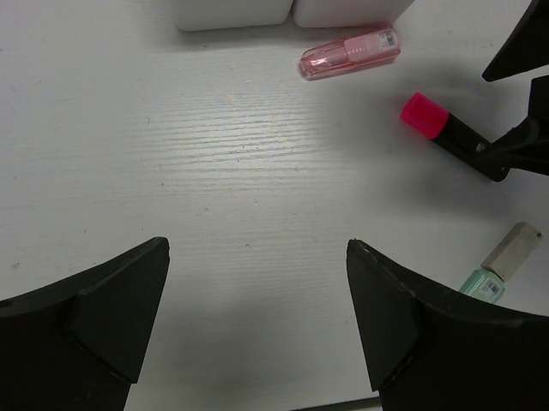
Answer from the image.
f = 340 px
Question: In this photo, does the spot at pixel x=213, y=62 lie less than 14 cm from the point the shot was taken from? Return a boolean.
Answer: False

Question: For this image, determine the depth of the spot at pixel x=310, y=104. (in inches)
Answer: Around 10.8 in

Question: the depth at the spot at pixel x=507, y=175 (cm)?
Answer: Around 29.6 cm

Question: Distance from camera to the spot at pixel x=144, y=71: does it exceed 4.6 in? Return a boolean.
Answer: True

